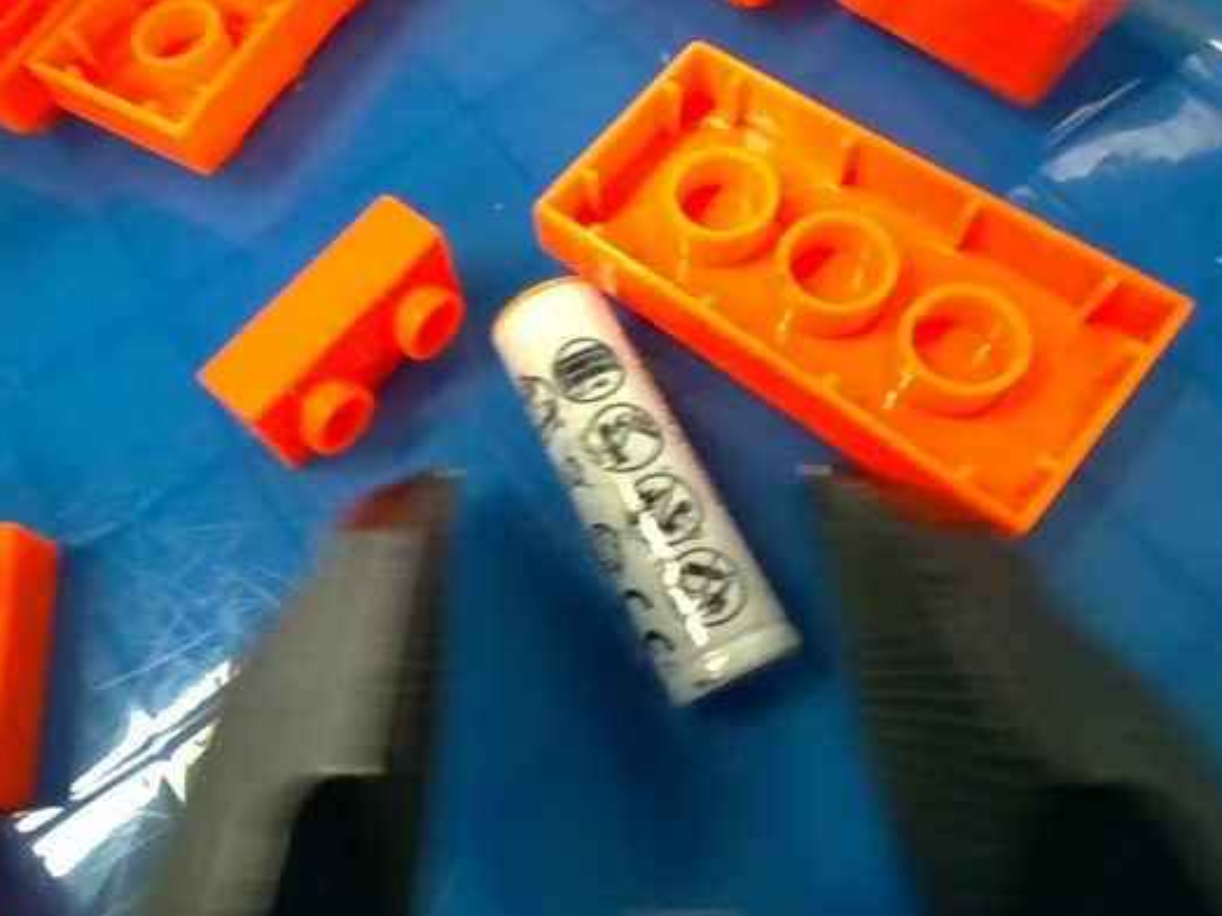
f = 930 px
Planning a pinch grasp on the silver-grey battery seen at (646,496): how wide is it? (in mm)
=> 14 millimetres.
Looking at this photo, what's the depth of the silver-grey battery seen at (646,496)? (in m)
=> 0.098 metres.
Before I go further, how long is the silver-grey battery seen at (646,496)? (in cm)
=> 5.0 centimetres.
